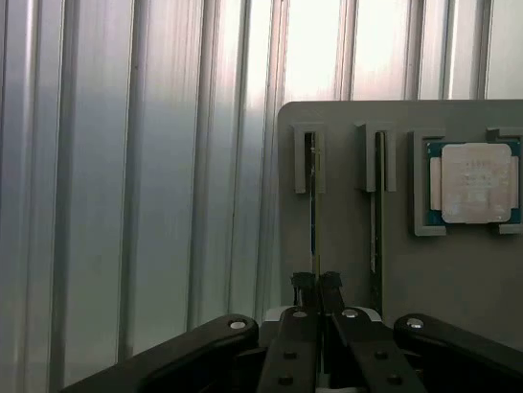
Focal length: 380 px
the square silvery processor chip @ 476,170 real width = 3.8 cm
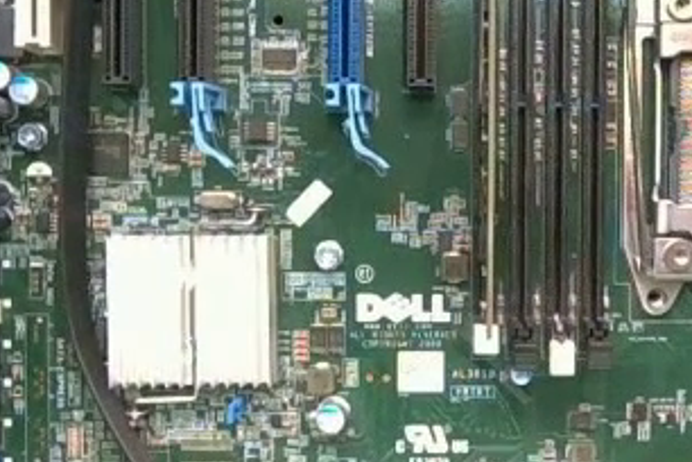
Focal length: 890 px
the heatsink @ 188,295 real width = 4.5 cm
